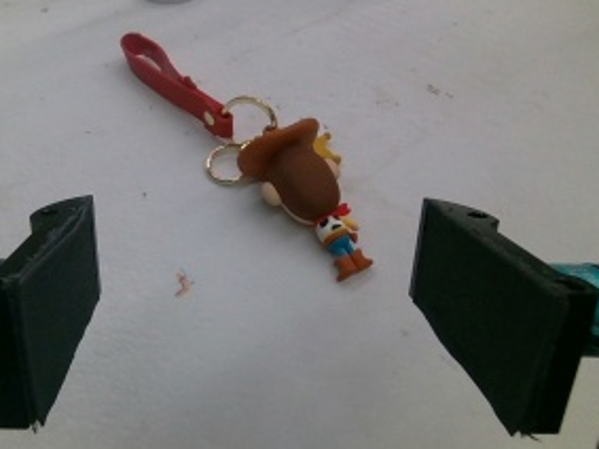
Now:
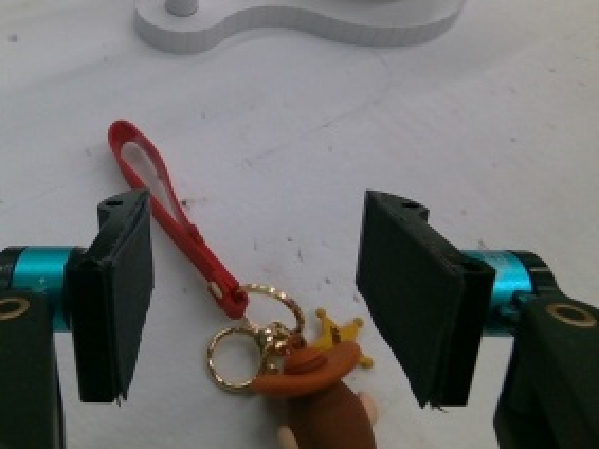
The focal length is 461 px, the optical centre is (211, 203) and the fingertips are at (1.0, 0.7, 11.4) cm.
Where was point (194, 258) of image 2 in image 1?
[189, 105]
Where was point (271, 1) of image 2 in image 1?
out of view
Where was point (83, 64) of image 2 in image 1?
[99, 17]
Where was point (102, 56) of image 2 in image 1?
[113, 11]
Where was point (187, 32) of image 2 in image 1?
out of view
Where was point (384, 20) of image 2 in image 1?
out of view
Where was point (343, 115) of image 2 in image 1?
[309, 23]
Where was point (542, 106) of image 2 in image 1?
[481, 1]
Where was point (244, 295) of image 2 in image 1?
[230, 114]
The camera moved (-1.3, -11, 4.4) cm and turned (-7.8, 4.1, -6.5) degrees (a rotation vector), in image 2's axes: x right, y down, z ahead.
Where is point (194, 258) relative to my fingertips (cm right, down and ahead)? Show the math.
Same point in image 1: (189, 105)
Lens distortion: small
With the camera's turn undone = (189, 105) rotated by (7.8, -4.1, 6.5) degrees = (170, 33)
Shift in y = 33 - 258 = -225 px
Pixels from centre = 33 - 203 = -170 px
Depth = (focal length * move down - pixels from centre * move ahead) / shift = (461 * (-11) - (-170) * 4.4) / (-225) = (-5071 - (-748)) / (-225) = -4323 / (-225) = 19.2 cm
Right of the camera = (x - centre x) * depth / focal length = (194 - 211) * 19.2 / 461 = -0.7 cm
Down from the camera = (y - centre y) * depth / focal length = (258 - 203) * 19.2 / 461 = 2.3 cm
From the fingertips = (right, down, depth) - fingertips = (-0.7, 2.3, 19.2) - (1.0, 0.7, 11.4) = (-1.7, 1.6, 7.8) cm
Is that point where the fingertips would close? no
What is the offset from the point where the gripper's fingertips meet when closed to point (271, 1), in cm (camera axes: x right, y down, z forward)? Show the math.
Same point in image 1: out of view, so can't triangulate
Depth by eye ~ 29.2 cm
Right of the camera = (x - centre x) * depth / focal length = (271 - 211) * 29.2 / 461 = 3.8 cm
Down from the camera = (y - centre y) * depth / focal length = (1 - 203) * 29.2 / 461 = -12.8 cm
From the fingertips = (right, down, depth) - fingertips = (3.8, -12.8, 29.2) - (1.0, 0.7, 11.4) = (2.8, -13.5, 17.8) cm
Is that point where the fingertips would close? no
